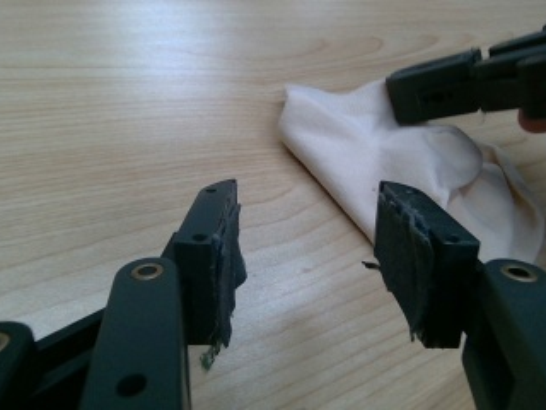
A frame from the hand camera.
Prompt: Distance of the point at (x=297, y=55) from the lens? [cm] Roughly is fine.
Response: About 21 cm from the camera.

Prompt: how much deeper in the frame is the point at (x=403, y=333) than the point at (x=133, y=368)
[cm] Roughly is fine.
Response: Depth difference is 8 cm.

Prompt: Going by depth from the camera, is the point at (x=205, y=363) the nearer one relative to the point at (x=313, y=272)? Answer yes or no.
Response: Yes.

Prompt: From the camera, how far is the point at (x=214, y=152)? [cm] Roughly is fine.
Response: Somewhere near 16 cm.

Prompt: From this vantage point, how far off is the point at (x=376, y=371)? [cm] Roughly is fine.
Response: Estimated at 12 cm.

Prompt: Quick check: how far is the point at (x=313, y=272) from the point at (x=403, y=333)? [cm] Roughly is fine.
Response: It's about 4 cm.

